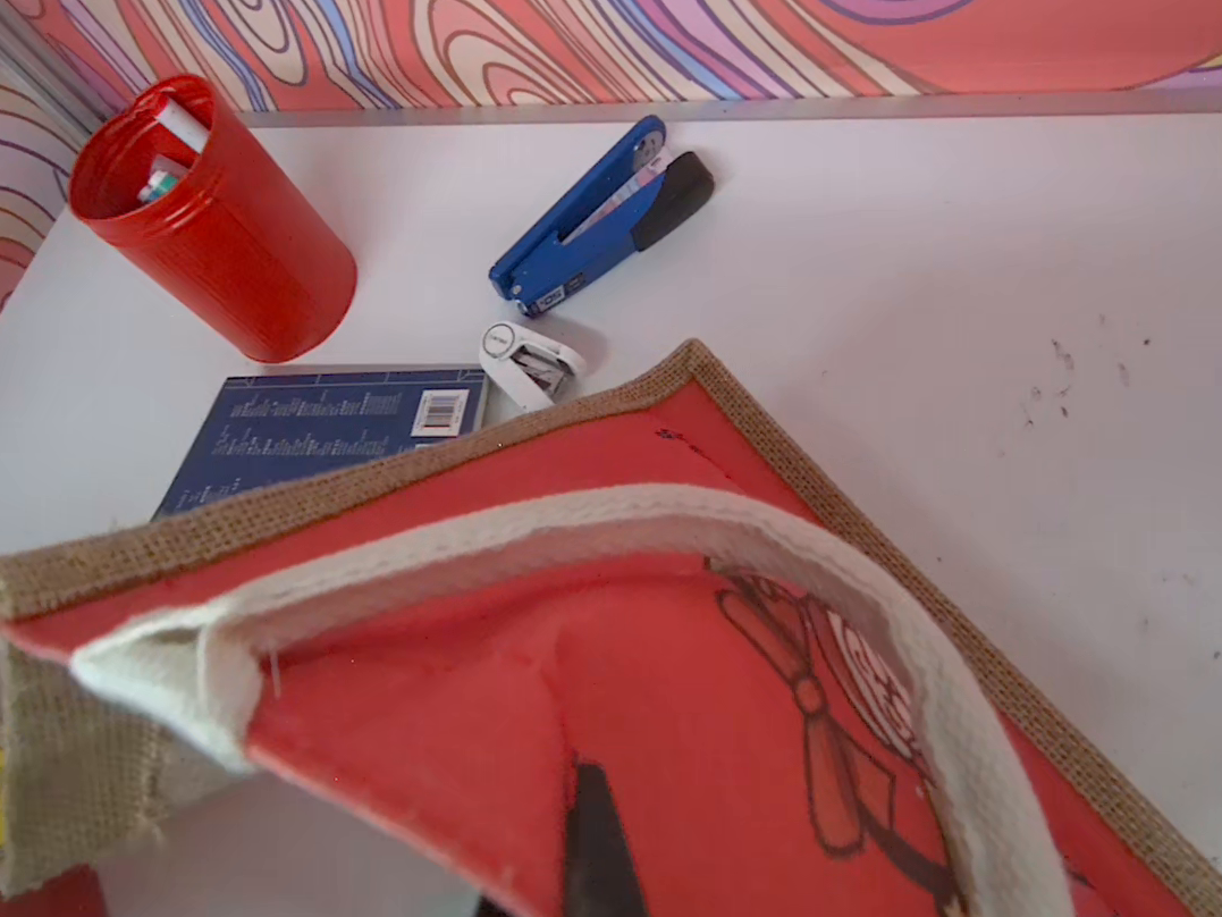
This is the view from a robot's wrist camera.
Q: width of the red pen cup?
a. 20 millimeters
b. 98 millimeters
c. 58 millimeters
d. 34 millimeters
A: b
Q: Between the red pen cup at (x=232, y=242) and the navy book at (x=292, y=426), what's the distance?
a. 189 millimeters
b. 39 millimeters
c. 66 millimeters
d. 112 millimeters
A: d
